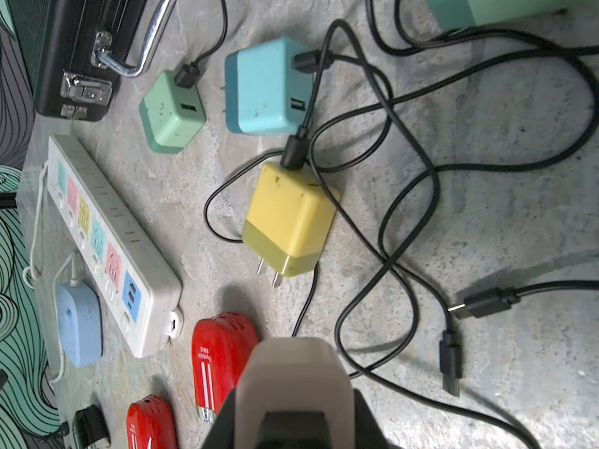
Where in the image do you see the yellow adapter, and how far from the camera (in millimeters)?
[289, 217], 162 millimeters

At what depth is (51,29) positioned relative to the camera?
26.6cm

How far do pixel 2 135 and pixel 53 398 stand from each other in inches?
20.83

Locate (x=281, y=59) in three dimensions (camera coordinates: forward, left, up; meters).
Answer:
(0.160, 0.009, 0.076)

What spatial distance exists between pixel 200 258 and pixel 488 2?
0.751 feet

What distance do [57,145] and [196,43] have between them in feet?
0.882

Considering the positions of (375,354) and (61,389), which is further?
(61,389)

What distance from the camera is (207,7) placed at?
0.758ft

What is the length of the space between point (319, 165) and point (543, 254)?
106 millimetres

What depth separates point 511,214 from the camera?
12.7 cm

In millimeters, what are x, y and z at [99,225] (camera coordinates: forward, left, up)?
(316, 198, -1)

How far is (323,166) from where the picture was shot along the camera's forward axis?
0.180m

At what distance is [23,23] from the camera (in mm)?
316

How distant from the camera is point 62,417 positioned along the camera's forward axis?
0.635 metres

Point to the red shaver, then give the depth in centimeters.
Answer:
(218, 367), 20.6 centimeters

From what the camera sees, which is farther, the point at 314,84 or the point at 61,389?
the point at 61,389

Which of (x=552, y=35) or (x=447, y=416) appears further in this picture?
(x=447, y=416)

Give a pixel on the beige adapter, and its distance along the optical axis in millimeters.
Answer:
[295,387], 75 millimeters

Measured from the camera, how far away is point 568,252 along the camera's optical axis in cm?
11.8

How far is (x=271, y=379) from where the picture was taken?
0.076 meters
